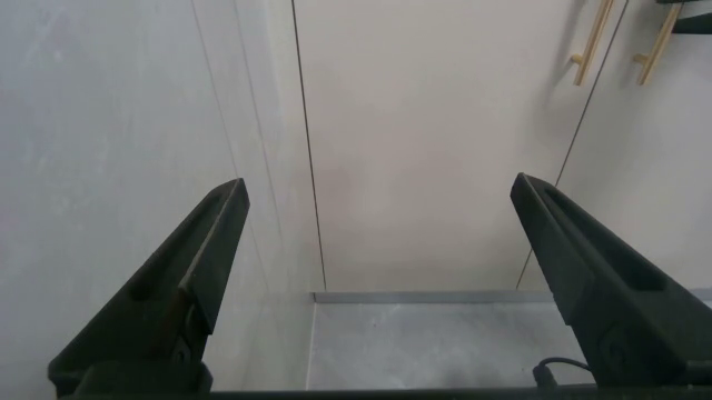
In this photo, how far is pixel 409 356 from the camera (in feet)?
2.56

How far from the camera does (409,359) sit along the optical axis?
30.45 inches

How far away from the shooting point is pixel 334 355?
775 millimetres

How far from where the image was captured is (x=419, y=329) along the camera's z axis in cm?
82.8

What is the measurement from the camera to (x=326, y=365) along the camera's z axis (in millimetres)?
758

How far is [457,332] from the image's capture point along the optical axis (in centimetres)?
82.3

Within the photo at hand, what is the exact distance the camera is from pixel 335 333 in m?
0.81

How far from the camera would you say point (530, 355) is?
786 mm

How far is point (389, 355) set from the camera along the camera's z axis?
0.78 m
